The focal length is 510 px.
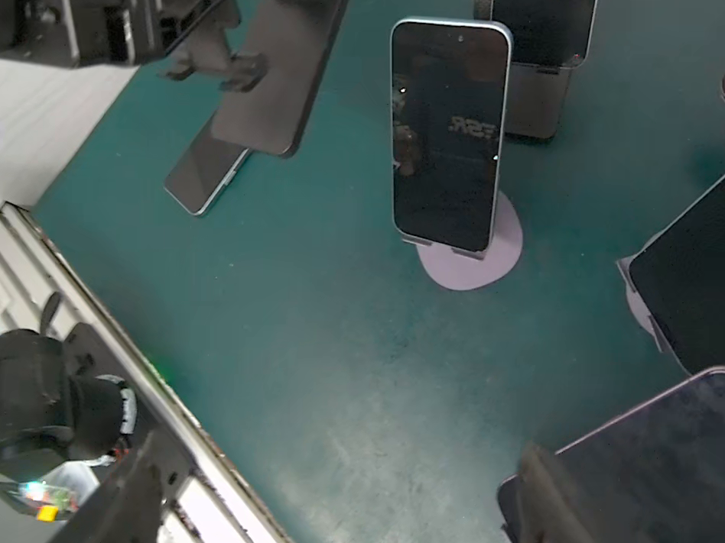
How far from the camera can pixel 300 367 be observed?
17.41 inches

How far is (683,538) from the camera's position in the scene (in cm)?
25.1

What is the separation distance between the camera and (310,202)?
47.8 cm

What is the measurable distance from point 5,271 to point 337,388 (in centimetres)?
43.5

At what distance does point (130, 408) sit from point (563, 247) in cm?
38.3

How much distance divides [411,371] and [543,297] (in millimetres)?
110

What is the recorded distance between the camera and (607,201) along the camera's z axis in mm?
393

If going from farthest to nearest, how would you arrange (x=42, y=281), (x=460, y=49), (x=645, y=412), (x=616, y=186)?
(x=42, y=281)
(x=616, y=186)
(x=460, y=49)
(x=645, y=412)

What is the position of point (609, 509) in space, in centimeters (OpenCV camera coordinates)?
(11.6, 10.3, 27.2)

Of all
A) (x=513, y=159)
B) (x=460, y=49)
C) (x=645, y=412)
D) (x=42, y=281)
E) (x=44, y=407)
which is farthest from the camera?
(x=42, y=281)

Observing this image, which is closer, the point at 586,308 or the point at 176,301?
the point at 586,308

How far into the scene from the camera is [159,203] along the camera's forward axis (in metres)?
0.539

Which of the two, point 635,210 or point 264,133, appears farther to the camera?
point 635,210

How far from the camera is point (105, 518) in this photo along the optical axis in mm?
77

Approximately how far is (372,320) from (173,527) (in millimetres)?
225

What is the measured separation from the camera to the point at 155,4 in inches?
6.74

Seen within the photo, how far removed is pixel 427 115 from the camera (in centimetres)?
31.1

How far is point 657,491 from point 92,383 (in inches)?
15.86

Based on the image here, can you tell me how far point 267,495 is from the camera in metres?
0.427

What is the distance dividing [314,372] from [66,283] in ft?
1.012

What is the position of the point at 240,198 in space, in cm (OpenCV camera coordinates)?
(-12.2, -7.1, 50.5)

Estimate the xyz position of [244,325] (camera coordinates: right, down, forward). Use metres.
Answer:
(-0.106, 0.042, 0.469)
